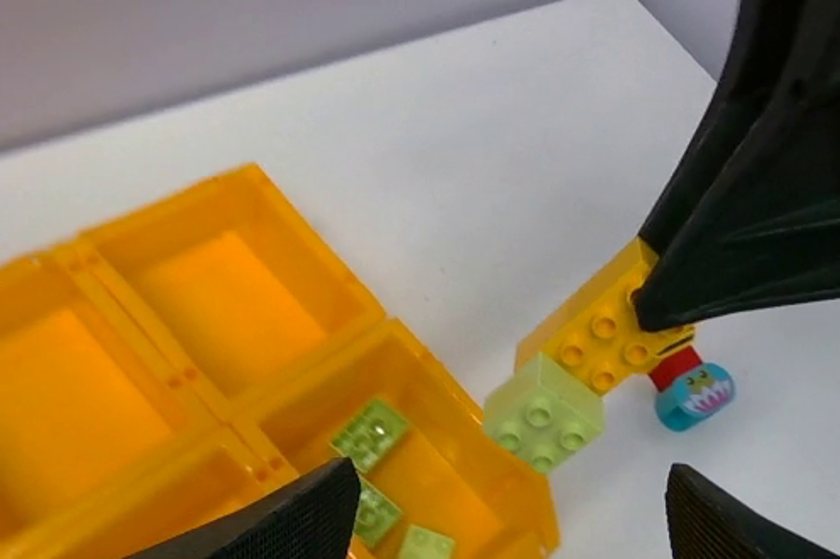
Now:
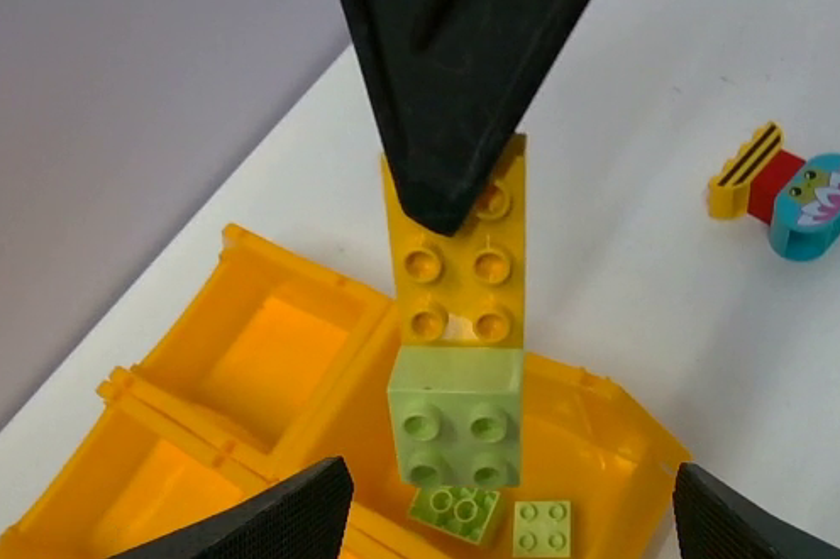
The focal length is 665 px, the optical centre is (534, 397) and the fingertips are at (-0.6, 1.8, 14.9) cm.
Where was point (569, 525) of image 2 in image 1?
out of view
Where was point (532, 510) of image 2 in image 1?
[423, 537]
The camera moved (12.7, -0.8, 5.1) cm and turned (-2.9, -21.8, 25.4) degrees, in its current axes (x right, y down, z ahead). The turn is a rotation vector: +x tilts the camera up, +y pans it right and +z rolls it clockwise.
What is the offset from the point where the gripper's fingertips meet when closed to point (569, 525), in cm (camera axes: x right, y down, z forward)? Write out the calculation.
In image 1: out of view, so can't triangulate
Depth by eye ~ 36.2 cm
Right of the camera = (x - centre x) * depth / focal length = (569 - 534) * 36.2 / 665 = 1.9 cm
Down from the camera = (y - centre y) * depth / focal length = (525 - 397) * 36.2 / 665 = 7.0 cm
Offset = (right, down, depth) - fingertips = (1.9, 7.0, 36.2) - (-0.6, 1.8, 14.9) = (2.5, 5.2, 21.3) cm
Between the fingers? no
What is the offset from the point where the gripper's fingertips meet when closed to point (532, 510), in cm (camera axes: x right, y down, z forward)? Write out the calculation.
In image 1: (423, 537)
Lens distortion: small
Without the rotation = (423, 537) rotated by (2.9, 21.8, -25.4) degrees = (736, 484)
Disparity in x = 736 - 532 = 204 px
Pixels from centre = 736 - 534 = 202 px
Depth = (focal length * move right - pixels from centre * move ahead) / disparity = (665 * 12.7 - 202 * 5.1) / 204 = (8445.5 - 1030.2) / 204 = 7415.3 / 204 = 36.3 cm
Right of the camera = (x - centre x) * depth / focal length = (532 - 534) * 36.3 / 665 = -0.1 cm
Down from the camera = (y - centre y) * depth / focal length = (510 - 397) * 36.3 / 665 = 6.2 cm
Offset = (right, down, depth) - fingertips = (-0.1, 6.2, 36.3) - (-0.6, 1.8, 14.9) = (0.5, 4.4, 21.4) cm
Between the fingers? no
